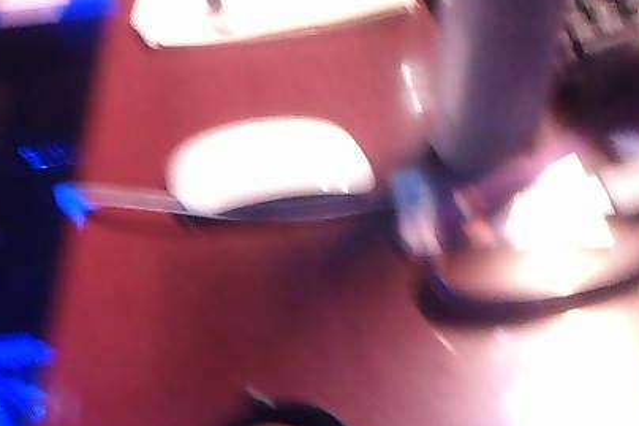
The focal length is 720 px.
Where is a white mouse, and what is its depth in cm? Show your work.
Pixel: (238, 165)
Opposite edges: (166, 176), (360, 148)
Apparent span = sqrt((360 - 166)^2 + (176 - 148)^2) = 196 px
Physical span: about 12.1 cm
Distance = focal length * physical span / apparent span = 720 * 12.1 / 196 = 44.4 cm
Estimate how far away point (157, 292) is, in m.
0.374
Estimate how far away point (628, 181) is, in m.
0.387
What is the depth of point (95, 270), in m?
0.391
